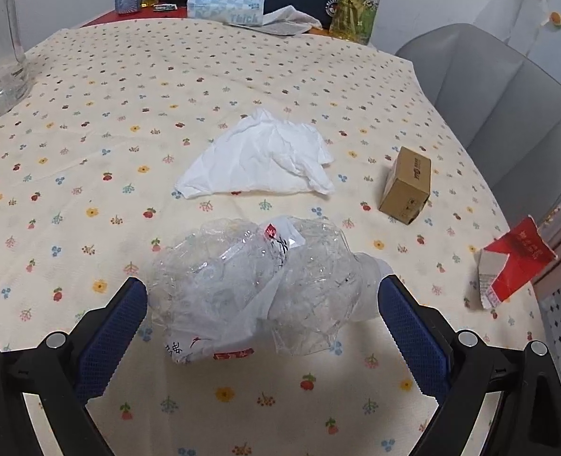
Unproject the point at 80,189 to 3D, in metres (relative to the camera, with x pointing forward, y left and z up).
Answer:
(0.157, 0.130, 0.022)

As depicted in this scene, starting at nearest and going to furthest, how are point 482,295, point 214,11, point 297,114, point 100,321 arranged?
point 100,321 → point 482,295 → point 297,114 → point 214,11

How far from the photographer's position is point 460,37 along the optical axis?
0.466m

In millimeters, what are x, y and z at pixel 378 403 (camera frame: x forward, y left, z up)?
(118, -48, -86)

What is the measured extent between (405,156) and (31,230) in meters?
0.256

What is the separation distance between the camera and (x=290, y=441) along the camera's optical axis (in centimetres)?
10.2

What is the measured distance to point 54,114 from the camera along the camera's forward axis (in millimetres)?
197

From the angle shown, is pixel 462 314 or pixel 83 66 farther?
pixel 83 66

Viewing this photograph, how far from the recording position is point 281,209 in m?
0.181

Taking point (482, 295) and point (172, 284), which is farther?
point (482, 295)

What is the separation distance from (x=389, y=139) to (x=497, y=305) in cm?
18.2

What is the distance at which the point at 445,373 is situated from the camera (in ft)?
0.205

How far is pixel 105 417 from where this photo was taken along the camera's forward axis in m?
0.089

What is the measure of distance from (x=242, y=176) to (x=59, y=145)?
6.06 inches

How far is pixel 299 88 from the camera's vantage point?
292mm

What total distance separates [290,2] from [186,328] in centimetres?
63.3

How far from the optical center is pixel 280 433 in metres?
0.104

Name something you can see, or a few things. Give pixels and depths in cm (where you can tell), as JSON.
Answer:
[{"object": "crumpled white tissue", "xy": [261, 162], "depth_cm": 18.3}, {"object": "small brown cardboard box", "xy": [407, 191], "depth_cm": 17.6}, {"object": "crushed clear plastic bottle", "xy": [261, 288]}, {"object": "flowered tablecloth", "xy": [72, 160], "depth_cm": 17.0}, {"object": "torn red wrapper", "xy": [512, 262]}, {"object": "tissue box", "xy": [226, 4], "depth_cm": 39.1}]
